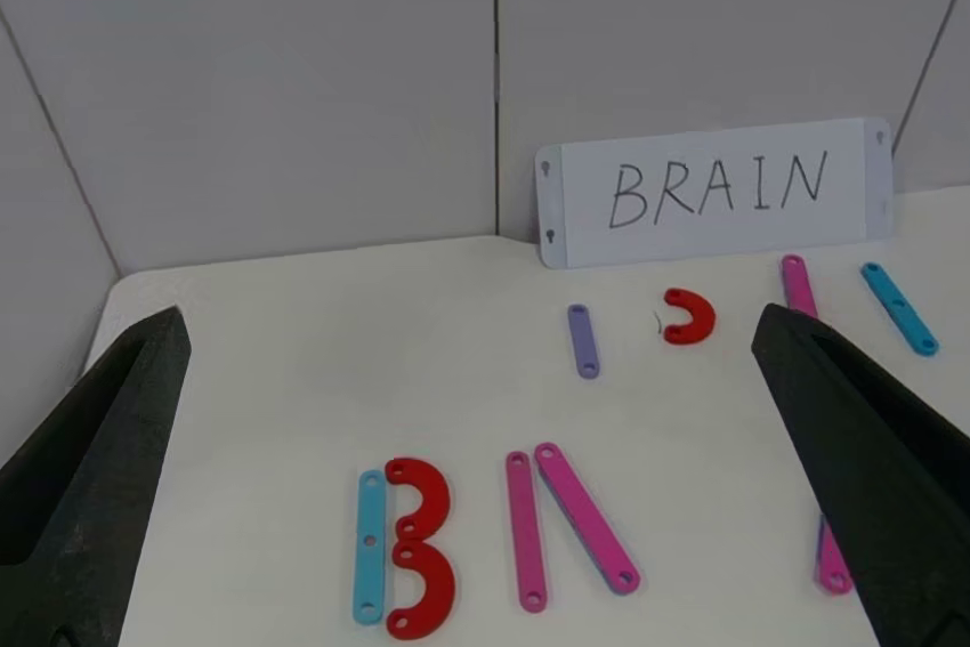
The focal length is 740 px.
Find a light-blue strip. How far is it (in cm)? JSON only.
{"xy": [371, 543], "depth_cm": 51.5}
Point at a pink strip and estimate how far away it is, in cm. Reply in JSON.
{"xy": [605, 549], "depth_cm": 49.5}
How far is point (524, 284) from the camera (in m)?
0.689
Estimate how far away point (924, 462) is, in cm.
8.6
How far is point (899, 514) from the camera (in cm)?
8.5
